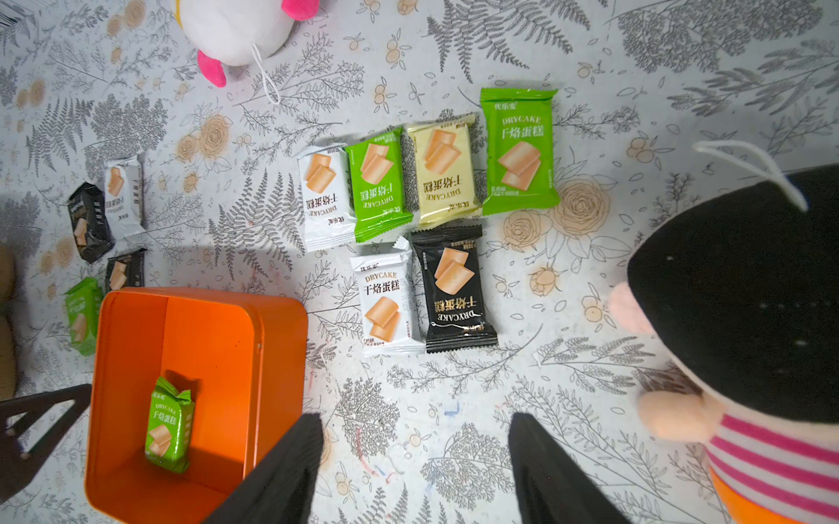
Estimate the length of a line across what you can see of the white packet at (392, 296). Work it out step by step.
Real span ≈ 4.3 cm
Edges: (360, 301), (412, 294)
Span in the image = sqrt((412 - 360)^2 + (301 - 294)^2) = 52 px
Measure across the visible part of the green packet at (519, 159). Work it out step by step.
Real span ≈ 8.1 cm
Edges: (518, 89), (520, 208)
Span in the image = sqrt((520 - 518)^2 + (208 - 89)^2) = 119 px
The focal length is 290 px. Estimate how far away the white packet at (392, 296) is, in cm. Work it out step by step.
Distance from the camera = focal length * real span / span in the image = 290 * 4.3 / 52 = 24.0 cm
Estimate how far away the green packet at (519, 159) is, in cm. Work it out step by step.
Distance from the camera = focal length * real span / span in the image = 290 * 8.1 / 119 = 19.7 cm
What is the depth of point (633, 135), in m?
0.202
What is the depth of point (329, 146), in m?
0.257
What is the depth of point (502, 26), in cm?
23.3
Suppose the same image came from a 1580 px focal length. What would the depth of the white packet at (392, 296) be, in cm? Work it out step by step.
Distance from the camera = focal length * real span / span in the image = 1580 * 4.3 / 52 = 130.7 cm
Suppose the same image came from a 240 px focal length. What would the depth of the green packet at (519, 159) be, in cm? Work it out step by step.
Distance from the camera = focal length * real span / span in the image = 240 * 8.1 / 119 = 16.3 cm
